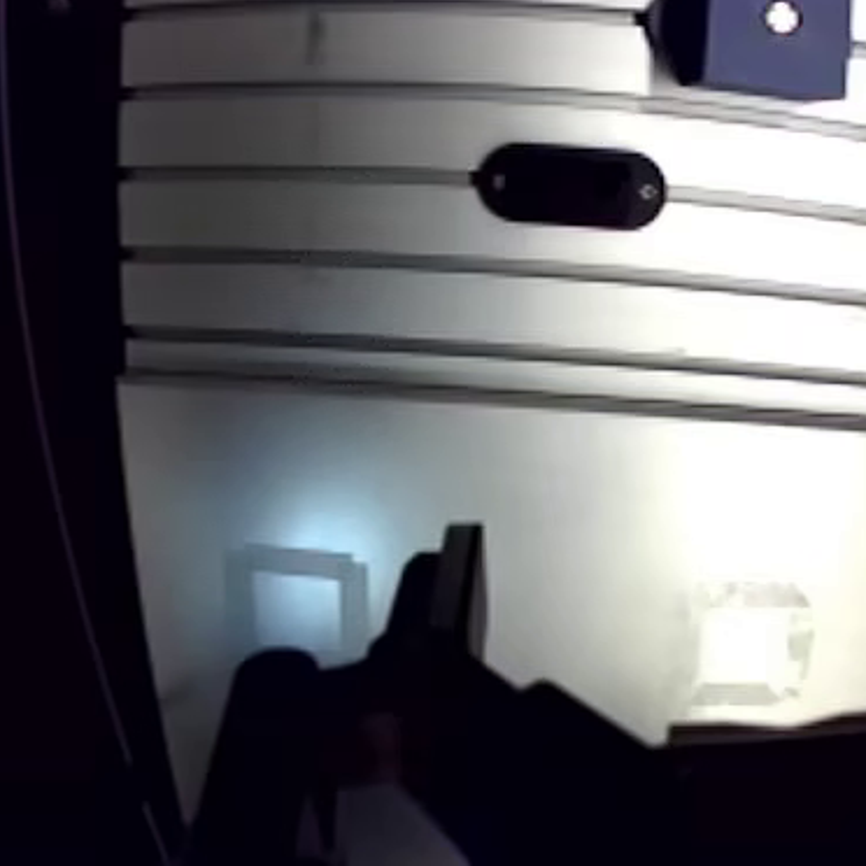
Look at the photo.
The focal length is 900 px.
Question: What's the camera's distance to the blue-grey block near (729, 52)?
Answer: Close to 40.1 centimeters.

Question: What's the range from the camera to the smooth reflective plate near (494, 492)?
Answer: The smooth reflective plate near (494, 492) sits about 54.1 centimeters away.

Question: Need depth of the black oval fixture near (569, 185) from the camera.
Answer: Its depth is about 47.7 centimeters.

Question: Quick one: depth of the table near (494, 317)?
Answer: Its depth is about 51.7 centimeters.

